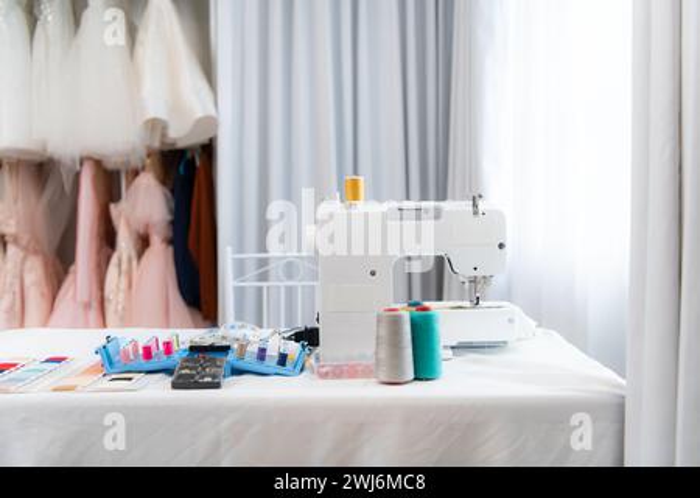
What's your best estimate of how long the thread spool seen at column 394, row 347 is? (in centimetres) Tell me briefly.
Roughly 12 centimetres.
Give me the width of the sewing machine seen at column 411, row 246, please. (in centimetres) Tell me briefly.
roughly 34 centimetres
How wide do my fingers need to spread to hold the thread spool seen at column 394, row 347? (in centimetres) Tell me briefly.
Probably around 6 centimetres.
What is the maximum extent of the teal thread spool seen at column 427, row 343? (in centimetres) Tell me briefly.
It measures roughly 12 centimetres.
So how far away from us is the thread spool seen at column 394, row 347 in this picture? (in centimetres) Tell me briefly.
Looks like 163 centimetres.
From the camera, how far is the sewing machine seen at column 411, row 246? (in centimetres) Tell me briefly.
Roughly 180 centimetres.
